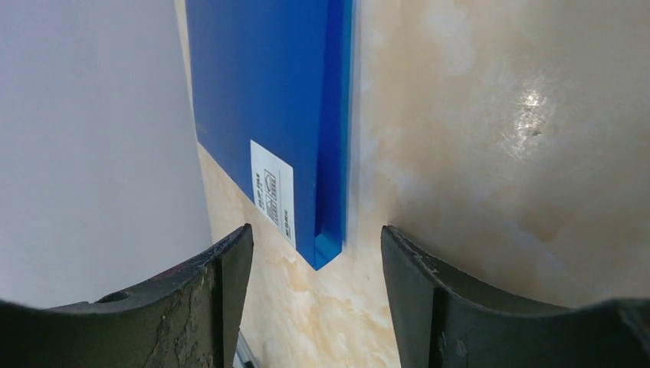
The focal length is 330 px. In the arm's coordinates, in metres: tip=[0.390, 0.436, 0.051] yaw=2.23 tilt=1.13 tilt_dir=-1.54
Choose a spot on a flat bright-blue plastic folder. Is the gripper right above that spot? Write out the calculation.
Flat bright-blue plastic folder: pixel (261, 92)
Where the gripper would land: (367, 219)
Offset right in the image ≈ -0.091 m
Offset up in the image ≈ 0.058 m
Image right, in the arm's axes = (cos(yaw), sin(yaw)) = (cos(2.23), sin(2.23)) = (-0.612, 0.790)
Image up, in the arm's axes = (-sin(yaw), cos(yaw)) = (-0.790, -0.612)
Move = offset right × image right + offset up × image up = -0.091 × (-0.612, 0.790) + 0.058 × (-0.790, -0.612) = (0.010, -0.107) m
New position = tip + move = (0.390, 0.436) + (0.010, -0.107) = (0.400, 0.329) m
Distance to move = √(0.010² + (-0.107)²) = 0.107 m
Lined up (within 0.02 m)? 0.107 ≥ 0.02, so no
